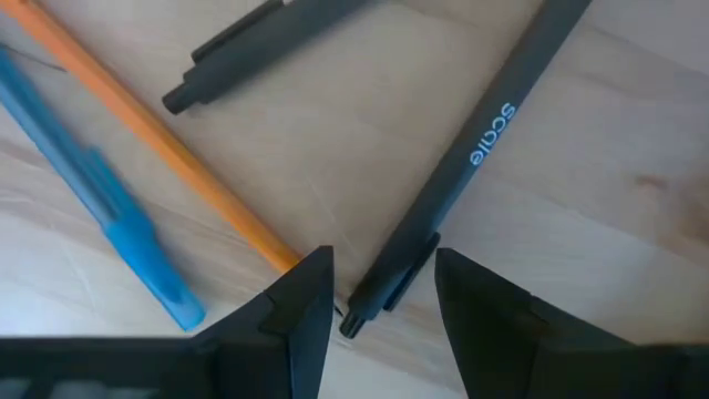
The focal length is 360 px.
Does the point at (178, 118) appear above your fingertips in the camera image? Yes.
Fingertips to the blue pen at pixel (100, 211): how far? 91 millimetres.
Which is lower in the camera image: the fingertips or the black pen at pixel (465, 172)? The fingertips.
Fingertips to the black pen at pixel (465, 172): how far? 35 millimetres.
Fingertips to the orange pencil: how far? 79 millimetres.
